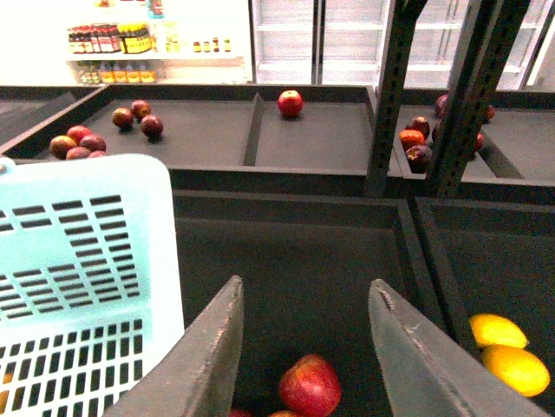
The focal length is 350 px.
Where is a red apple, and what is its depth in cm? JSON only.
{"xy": [290, 102], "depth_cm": 133.9}
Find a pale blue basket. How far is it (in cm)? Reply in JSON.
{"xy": [91, 310], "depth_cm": 39.2}
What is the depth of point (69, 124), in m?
1.287
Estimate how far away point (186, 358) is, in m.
0.066
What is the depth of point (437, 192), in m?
0.797
